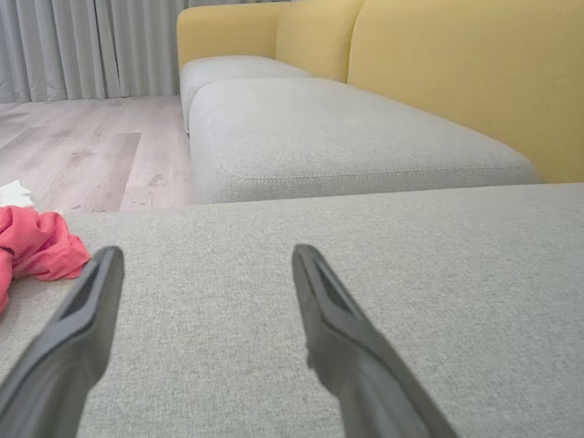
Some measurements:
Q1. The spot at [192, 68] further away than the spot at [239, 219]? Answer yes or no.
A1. Yes.

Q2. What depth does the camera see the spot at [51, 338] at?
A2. 69 mm.

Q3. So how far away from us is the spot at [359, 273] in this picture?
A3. 322 mm.

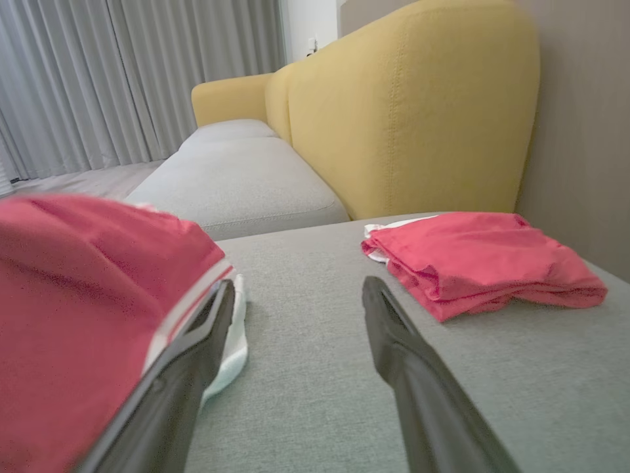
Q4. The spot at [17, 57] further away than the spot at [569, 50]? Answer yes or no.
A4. Yes.

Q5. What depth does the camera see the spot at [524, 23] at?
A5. 567 mm.

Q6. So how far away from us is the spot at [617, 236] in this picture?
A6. 541 mm.

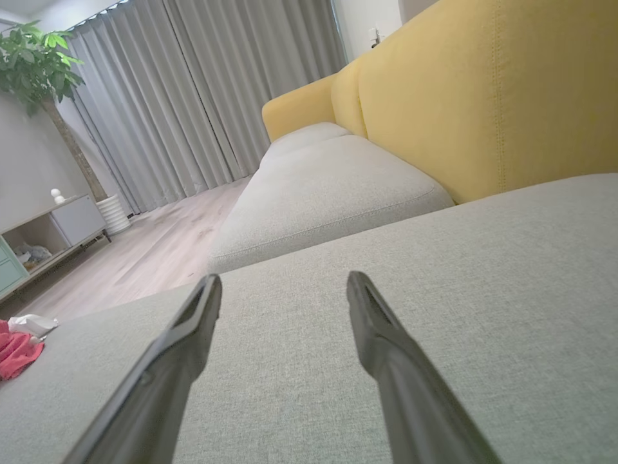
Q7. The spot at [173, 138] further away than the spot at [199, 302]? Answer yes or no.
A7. Yes.

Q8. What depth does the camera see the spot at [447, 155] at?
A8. 715 mm.

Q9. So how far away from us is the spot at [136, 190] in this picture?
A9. 3810 mm.

